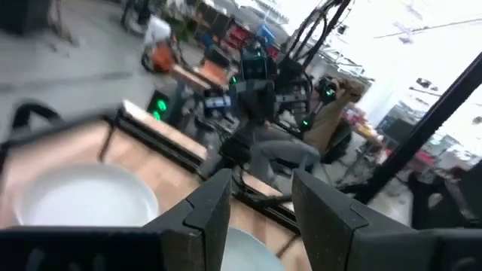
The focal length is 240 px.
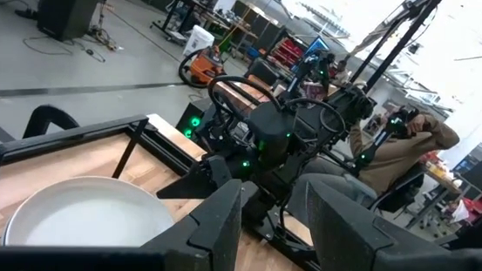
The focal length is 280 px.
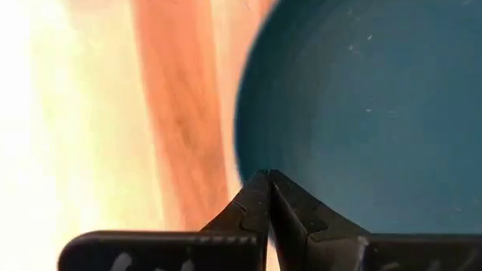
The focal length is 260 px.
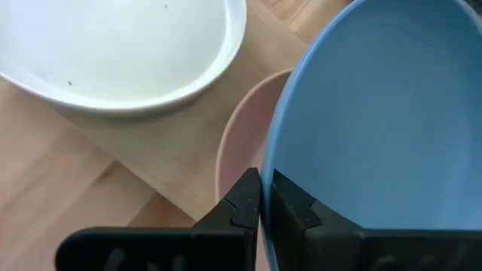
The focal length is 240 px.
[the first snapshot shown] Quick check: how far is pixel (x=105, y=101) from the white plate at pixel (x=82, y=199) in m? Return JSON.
{"estimate_m": 2.35}

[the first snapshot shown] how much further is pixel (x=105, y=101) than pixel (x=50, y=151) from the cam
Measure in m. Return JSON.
{"estimate_m": 1.92}

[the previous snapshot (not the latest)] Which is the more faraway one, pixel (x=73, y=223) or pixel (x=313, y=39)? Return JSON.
{"estimate": "pixel (x=73, y=223)"}

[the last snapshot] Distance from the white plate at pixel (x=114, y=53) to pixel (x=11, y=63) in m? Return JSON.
{"estimate_m": 0.06}

